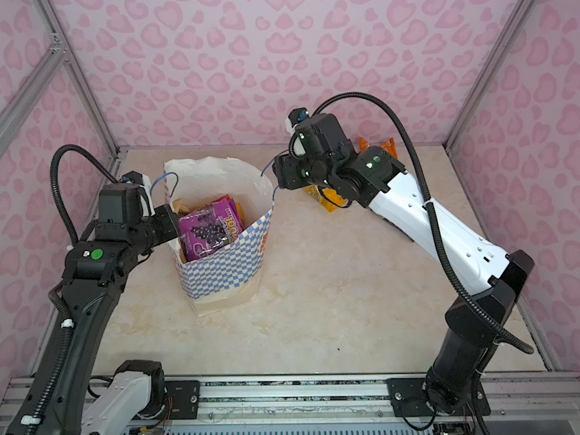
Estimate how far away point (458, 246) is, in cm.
46.1
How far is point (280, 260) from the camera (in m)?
0.966
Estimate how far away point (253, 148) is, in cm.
123.1
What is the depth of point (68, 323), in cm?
42.1
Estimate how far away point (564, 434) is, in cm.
72.1
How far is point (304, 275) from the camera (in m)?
0.935
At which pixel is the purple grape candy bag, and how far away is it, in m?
(201, 232), 0.796 m
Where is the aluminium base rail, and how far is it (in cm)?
(230, 402), 76.0 cm
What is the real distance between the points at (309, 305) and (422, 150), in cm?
69.3
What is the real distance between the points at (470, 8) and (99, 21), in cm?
96.1
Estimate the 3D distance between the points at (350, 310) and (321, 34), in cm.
73.0
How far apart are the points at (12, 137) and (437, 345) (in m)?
1.052
